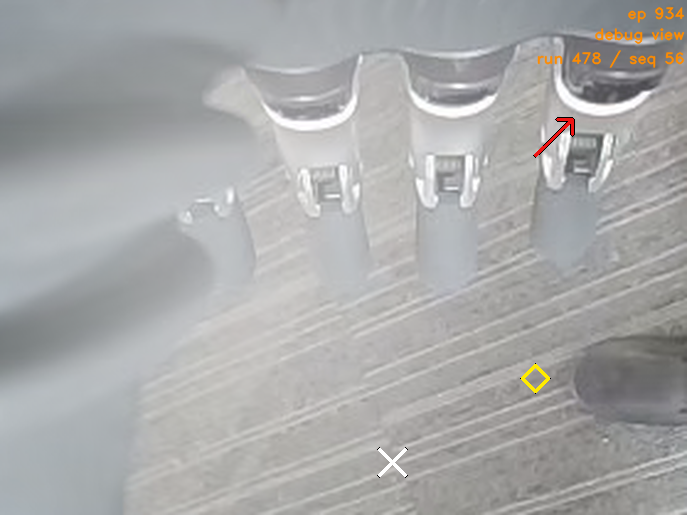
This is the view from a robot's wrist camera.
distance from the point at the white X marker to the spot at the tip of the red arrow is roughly 51.1 centimeters
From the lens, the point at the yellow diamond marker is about 59.2 centimeters away.
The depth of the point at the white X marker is 62.8 centimeters.
